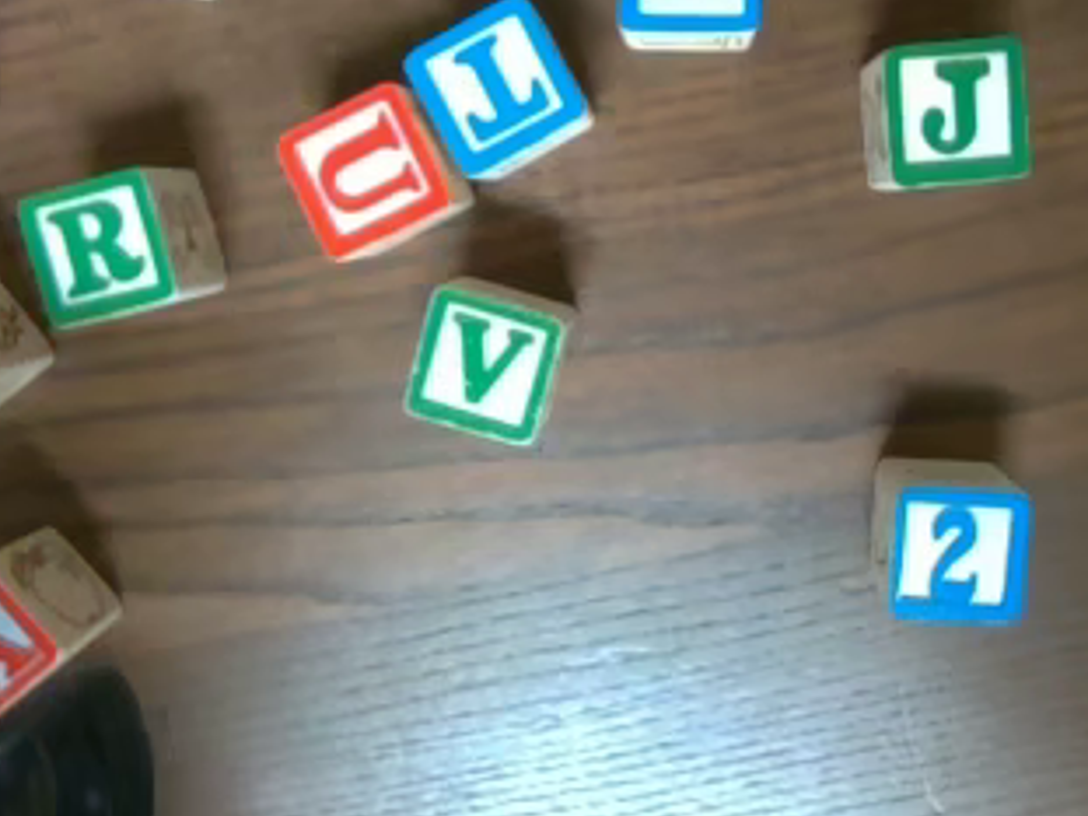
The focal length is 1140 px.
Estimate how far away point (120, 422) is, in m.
0.28
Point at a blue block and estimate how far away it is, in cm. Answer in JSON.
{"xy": [488, 75], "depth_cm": 24.4}
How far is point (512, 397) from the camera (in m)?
0.25
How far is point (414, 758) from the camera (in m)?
0.29
